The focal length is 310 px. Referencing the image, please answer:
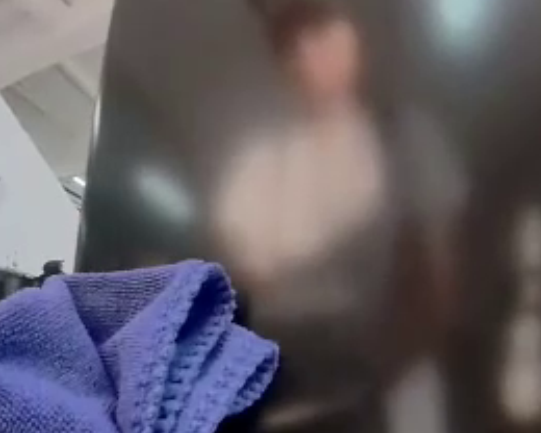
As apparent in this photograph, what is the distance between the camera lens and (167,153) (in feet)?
0.400

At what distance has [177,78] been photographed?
132 mm

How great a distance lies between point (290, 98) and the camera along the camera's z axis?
12.1cm

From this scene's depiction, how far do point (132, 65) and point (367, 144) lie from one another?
0.109 metres

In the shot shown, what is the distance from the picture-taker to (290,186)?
0.362ft

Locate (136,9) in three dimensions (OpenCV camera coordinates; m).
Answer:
(-0.060, -0.116, 0.154)

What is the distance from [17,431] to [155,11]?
0.189m

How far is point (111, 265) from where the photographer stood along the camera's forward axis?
0.111 meters

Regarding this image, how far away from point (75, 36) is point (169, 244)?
228.2cm

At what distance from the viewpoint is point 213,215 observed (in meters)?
0.111

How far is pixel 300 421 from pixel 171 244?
0.073 m

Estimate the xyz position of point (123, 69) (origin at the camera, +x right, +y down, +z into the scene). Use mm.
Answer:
(-64, -75, 141)

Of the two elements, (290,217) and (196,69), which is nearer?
(290,217)

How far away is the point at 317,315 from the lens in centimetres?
9.7

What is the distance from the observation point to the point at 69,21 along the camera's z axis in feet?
5.494

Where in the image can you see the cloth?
[117, 379]

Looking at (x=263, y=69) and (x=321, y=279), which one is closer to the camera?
(x=321, y=279)
